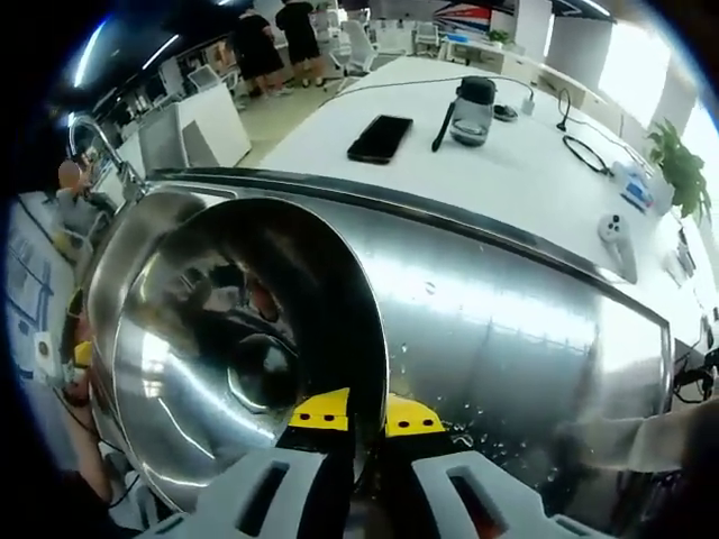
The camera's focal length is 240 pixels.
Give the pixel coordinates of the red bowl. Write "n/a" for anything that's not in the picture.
n/a

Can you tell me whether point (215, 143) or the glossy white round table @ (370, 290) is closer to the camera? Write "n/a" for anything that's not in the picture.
n/a

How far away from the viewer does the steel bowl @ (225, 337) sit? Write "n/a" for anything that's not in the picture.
16.5 cm

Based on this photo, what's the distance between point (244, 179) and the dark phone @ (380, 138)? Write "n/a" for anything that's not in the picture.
23.5 cm

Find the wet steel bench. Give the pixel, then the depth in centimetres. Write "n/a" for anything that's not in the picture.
(506, 326), 17.3 cm

